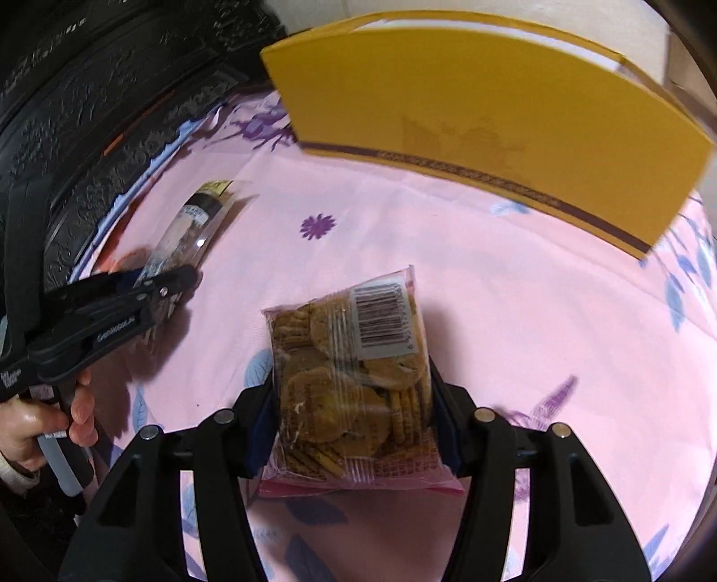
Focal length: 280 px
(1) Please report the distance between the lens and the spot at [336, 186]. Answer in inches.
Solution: Roughly 8.3 inches from the viewpoint.
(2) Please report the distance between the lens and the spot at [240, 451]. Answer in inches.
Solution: Roughly 2.5 inches from the viewpoint.
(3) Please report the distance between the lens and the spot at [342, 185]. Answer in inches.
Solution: Roughly 8.2 inches from the viewpoint.
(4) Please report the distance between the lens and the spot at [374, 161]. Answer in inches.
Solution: Roughly 8.4 inches from the viewpoint.
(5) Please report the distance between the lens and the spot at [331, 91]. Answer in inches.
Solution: Roughly 6.4 inches from the viewpoint.
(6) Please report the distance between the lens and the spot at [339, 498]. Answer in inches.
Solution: Roughly 4.2 inches from the viewpoint.
